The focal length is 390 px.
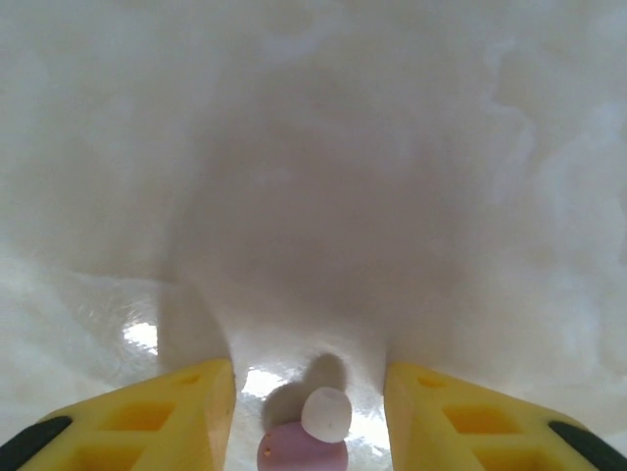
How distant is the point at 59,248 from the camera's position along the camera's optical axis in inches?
3.28

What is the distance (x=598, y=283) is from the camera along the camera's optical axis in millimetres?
89

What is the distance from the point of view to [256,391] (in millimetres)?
95

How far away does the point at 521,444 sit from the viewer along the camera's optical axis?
5.7 centimetres

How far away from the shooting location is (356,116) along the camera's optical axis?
0.253 ft

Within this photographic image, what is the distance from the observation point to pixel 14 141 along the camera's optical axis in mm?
77

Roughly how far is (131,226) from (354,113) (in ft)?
0.172

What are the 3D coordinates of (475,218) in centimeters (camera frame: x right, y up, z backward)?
(3.7, 0.4, -8.4)

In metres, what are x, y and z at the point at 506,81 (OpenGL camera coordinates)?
(0.040, 0.031, -0.076)

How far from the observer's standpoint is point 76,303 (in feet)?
0.285

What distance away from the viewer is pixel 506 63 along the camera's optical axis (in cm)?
7.5

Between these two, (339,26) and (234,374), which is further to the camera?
(234,374)

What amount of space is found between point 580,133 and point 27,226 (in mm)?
118

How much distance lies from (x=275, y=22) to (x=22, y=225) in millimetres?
68

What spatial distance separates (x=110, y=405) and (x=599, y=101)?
0.363 feet

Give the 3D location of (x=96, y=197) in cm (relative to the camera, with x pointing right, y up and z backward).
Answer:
(-4.4, 0.9, -8.0)

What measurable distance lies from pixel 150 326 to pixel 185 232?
25 mm

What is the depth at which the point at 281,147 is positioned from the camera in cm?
7.9
